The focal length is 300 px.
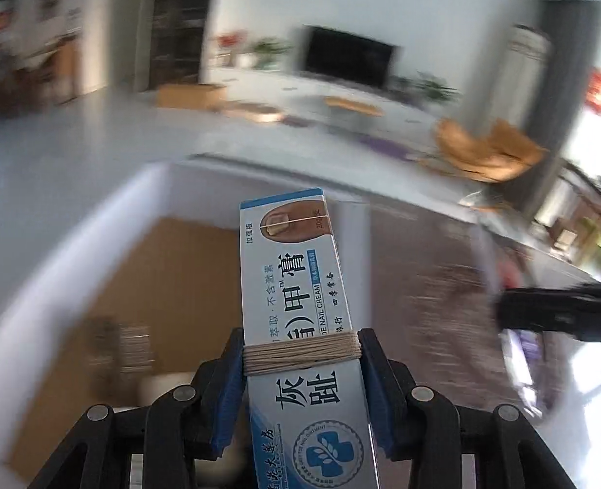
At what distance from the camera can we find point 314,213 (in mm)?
129

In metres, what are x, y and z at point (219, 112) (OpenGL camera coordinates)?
(-0.750, 1.225, -2.532)

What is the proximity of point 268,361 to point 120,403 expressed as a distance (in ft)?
0.712

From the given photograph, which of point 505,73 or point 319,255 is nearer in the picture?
point 319,255

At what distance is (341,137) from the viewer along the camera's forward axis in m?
2.533

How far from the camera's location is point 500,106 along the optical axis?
2.240 meters

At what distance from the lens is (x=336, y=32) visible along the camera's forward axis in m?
2.319

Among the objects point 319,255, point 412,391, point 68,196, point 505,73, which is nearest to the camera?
point 412,391

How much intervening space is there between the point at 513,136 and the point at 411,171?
1009 mm

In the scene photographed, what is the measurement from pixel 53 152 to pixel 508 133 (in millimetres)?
3766

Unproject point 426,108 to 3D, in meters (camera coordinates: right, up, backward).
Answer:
(1.259, 1.379, -2.618)

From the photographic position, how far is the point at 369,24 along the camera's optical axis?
2239 millimetres

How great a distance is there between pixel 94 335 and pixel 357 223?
339 mm

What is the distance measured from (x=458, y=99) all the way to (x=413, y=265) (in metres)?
2.888

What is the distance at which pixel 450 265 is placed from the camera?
49.3 centimetres

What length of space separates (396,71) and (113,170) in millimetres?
2578

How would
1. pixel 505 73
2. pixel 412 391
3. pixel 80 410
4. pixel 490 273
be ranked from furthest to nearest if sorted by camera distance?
1. pixel 505 73
2. pixel 490 273
3. pixel 80 410
4. pixel 412 391

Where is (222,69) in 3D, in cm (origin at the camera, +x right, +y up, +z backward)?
(-76.4, 175.2, -255.6)

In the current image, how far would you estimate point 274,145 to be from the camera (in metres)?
2.137

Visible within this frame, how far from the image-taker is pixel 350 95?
2.541 m

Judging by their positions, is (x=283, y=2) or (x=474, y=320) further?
(x=283, y=2)

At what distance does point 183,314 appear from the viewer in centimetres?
30.6

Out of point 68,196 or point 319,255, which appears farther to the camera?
point 68,196
